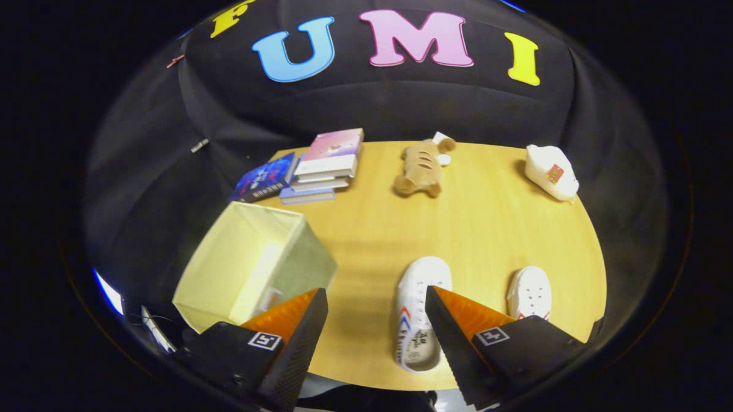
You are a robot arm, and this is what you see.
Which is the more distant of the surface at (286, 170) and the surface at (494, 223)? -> the surface at (286, 170)
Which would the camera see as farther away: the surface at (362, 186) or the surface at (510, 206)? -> the surface at (362, 186)
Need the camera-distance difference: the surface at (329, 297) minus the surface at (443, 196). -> -13.6 cm
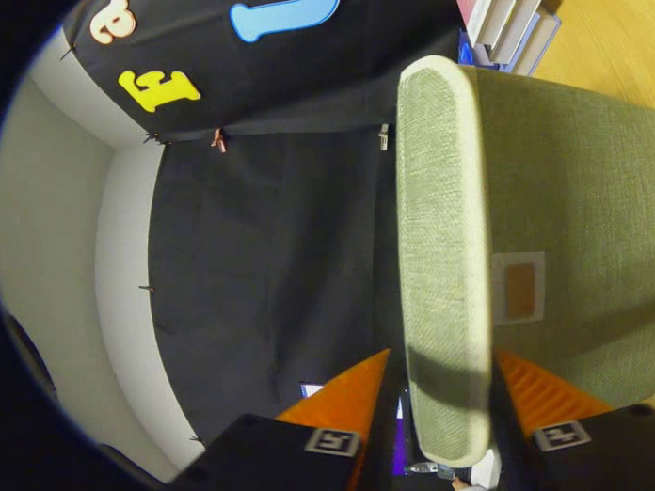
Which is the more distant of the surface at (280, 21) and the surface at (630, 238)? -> the surface at (280, 21)
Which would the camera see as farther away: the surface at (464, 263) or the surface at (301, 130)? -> the surface at (301, 130)
